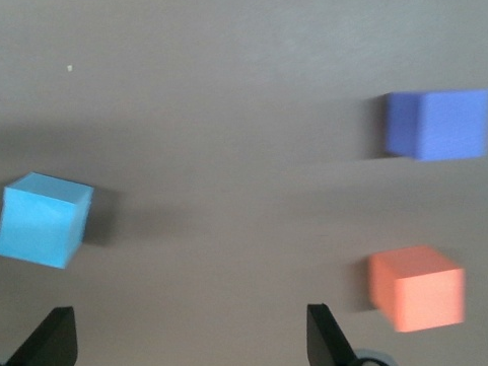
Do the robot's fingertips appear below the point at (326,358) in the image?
no

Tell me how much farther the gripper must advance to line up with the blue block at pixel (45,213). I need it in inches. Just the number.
6.6

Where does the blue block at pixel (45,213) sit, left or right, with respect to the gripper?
left

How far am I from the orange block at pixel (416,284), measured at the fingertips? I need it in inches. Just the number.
11.8

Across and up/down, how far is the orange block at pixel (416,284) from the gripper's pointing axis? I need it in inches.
right by 8.1; down by 3.0

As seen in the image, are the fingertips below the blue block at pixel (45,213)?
yes

